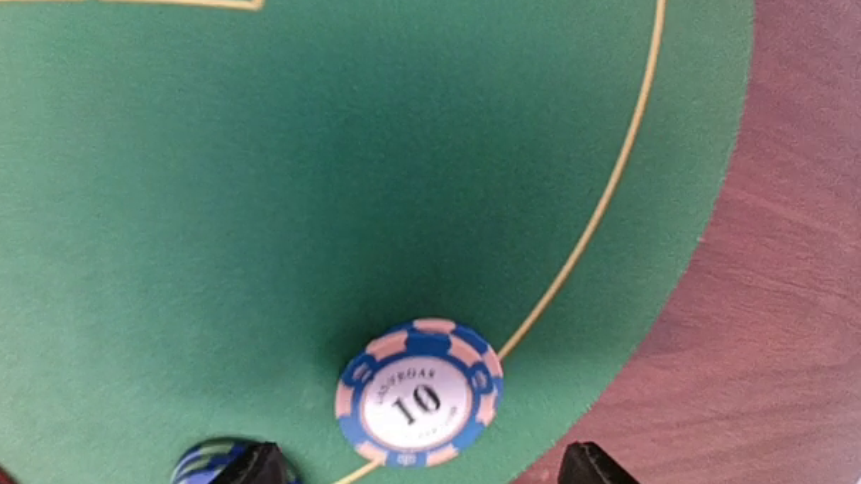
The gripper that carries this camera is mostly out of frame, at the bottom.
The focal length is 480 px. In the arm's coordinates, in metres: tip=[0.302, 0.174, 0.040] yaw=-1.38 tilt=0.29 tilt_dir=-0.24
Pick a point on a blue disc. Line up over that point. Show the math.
Blue disc: at (417, 396)
Where the gripper would land: (410, 422)
Gap right in the image ≈ 0.002 m
Gap up in the image ≈ 0.008 m
Image right, in the arm's axes = (cos(yaw), sin(yaw)) = (cos(-1.38), sin(-1.38)) = (0.190, -0.982)
Image up, in the arm's axes = (-sin(yaw), cos(yaw)) = (0.982, 0.190)
Move = gap right × image right + gap up × image up = 0.002 × (0.190, -0.982) + 0.008 × (0.982, 0.190) = (0.008, 0.000) m
Goal = tip + move = (0.302, 0.174) + (0.008, 0.000) = (0.310, 0.174) m
Distance to move = √(0.008² + 0.000²) = 0.008 m
Already lined up (within 0.02 m)? 0.008 < 0.02, so yes
